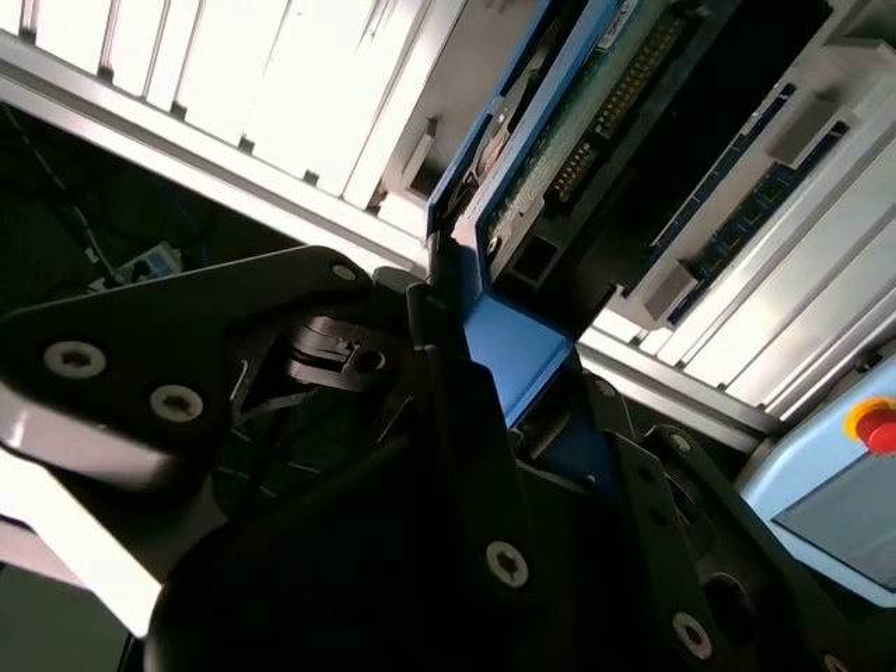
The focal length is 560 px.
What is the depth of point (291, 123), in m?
0.311
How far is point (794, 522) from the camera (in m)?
0.428
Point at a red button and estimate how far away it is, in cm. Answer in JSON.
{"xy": [875, 427], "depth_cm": 35.5}
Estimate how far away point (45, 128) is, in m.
1.115
